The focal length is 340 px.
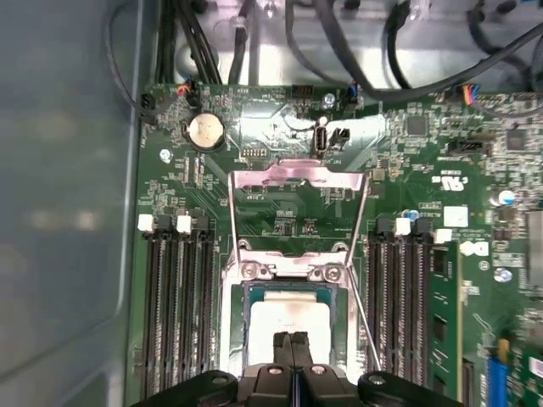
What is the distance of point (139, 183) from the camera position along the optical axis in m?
0.19

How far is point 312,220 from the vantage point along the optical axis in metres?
0.19

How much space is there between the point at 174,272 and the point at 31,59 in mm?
117

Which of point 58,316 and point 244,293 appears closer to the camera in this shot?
point 58,316

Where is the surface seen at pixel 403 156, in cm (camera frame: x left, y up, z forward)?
(-7.7, 3.0, 19.4)

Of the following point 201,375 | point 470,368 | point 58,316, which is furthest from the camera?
point 470,368

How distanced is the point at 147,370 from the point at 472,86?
235 mm

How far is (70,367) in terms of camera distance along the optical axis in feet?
0.46

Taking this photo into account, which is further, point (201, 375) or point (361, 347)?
point (361, 347)

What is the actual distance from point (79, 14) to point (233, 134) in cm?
9.0

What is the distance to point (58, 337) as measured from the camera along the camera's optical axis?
0.13 meters

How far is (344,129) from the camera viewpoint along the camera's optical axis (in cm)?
18.7

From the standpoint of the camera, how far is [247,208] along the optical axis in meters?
0.19

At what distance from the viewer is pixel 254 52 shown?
21.4 cm

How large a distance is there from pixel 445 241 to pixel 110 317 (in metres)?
0.18

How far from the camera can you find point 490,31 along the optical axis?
21.3cm

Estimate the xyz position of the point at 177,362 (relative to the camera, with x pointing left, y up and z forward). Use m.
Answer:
(0.051, -0.085, 0.185)

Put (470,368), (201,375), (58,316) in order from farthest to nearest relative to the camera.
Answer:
(470,368)
(58,316)
(201,375)

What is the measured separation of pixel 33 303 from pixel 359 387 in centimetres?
11.3

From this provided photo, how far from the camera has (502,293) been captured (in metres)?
0.19

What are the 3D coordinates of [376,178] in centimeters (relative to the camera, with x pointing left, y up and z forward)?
(-6.0, 1.7, 19.1)

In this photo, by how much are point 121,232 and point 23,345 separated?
79mm
